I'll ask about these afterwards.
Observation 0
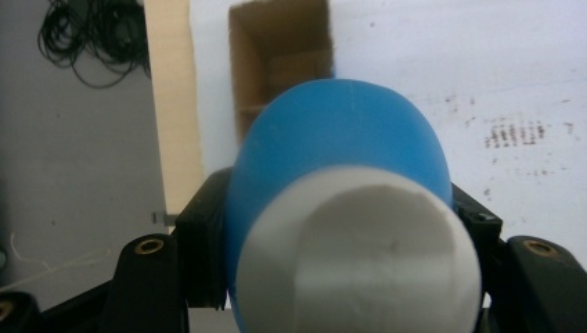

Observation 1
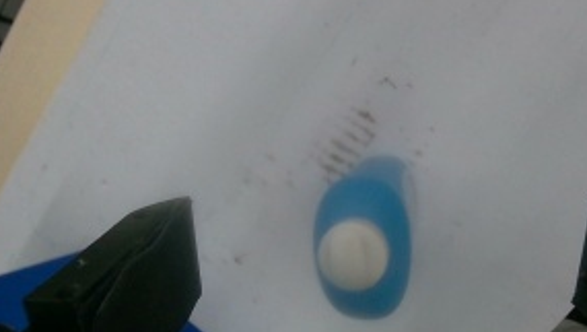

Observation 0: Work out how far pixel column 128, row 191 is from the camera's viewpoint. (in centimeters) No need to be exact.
Estimated at 124 cm.
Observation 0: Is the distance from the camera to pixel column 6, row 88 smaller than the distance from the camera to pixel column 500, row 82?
no
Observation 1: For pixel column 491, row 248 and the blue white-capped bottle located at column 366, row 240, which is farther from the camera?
Pixel column 491, row 248 is further.
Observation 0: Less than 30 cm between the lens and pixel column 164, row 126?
no
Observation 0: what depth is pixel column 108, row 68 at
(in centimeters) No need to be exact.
Estimated at 122 cm.
